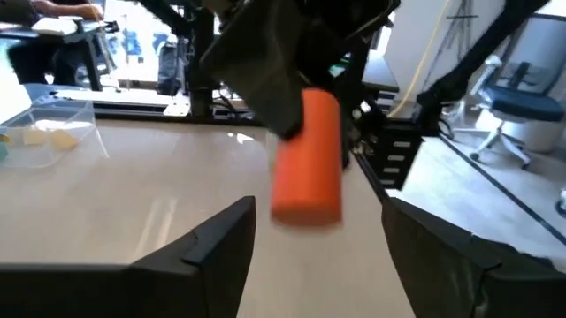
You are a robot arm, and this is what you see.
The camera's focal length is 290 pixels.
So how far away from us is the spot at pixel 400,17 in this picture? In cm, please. 300.6
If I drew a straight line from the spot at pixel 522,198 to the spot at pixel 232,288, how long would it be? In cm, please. 261.5
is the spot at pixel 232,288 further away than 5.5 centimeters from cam yes
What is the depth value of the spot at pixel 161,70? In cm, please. 295.3
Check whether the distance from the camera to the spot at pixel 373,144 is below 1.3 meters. yes
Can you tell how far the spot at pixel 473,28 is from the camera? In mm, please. 3078
